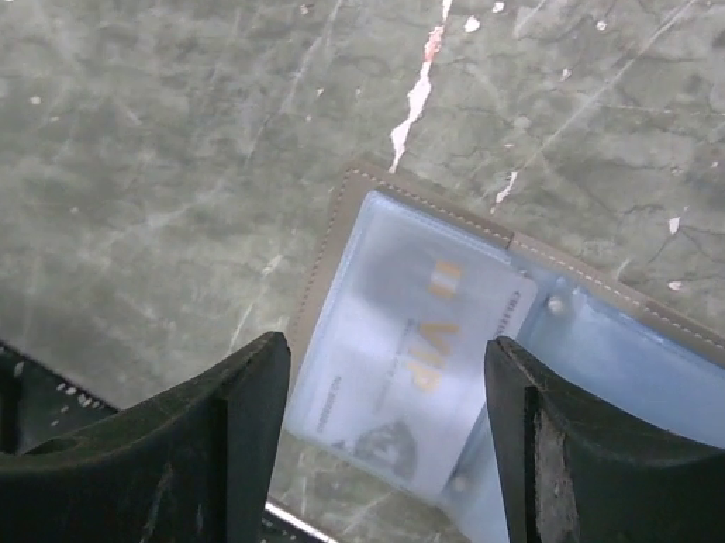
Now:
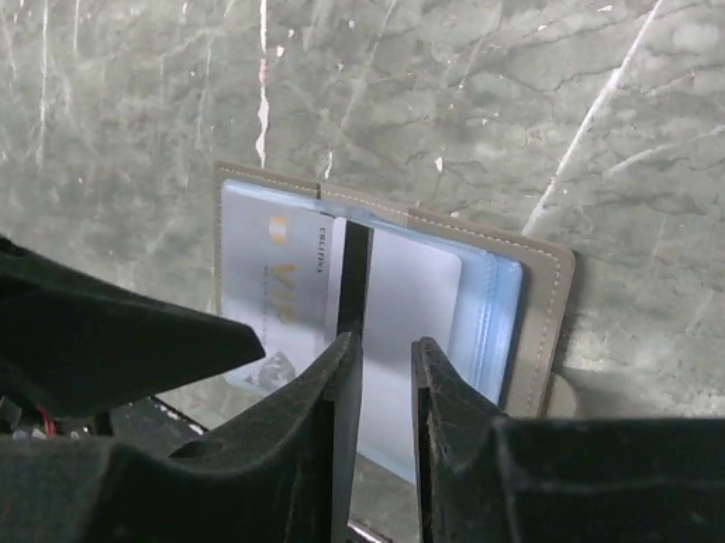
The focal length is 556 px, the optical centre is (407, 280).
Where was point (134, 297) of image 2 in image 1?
moved
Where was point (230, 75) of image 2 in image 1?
[373, 31]
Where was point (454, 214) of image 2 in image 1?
[674, 285]
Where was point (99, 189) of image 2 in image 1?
[72, 121]
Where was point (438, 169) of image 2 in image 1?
[670, 230]
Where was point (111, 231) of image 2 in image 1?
[83, 183]
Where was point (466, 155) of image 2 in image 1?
[715, 224]
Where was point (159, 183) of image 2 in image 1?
[197, 140]
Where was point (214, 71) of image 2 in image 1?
[346, 18]
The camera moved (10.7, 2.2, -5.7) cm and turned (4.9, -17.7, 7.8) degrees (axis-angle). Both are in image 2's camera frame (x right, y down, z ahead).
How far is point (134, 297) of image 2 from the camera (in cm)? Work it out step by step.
In image 1: it moved, so can't triangulate
Estimated depth ≈ 17.7 cm
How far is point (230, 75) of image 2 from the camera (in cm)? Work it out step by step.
In image 1: (373, 31)
Lens distortion: small
Without the rotation = (373, 31) rotated by (-4.9, 17.7, -7.8) degrees = (515, 77)
Shift in x = 515 - 230 = 285 px
Pixels from centre = 515 - 407 = 108 px
Depth = (focal length * move right - pixels from centre * move ahead) / shift = (556 * 10.7 - 108 * (-5.7)) / 285 = (5949.2 - (-615.6)) / 285 = 6564.8 / 285 = 23.0 cm
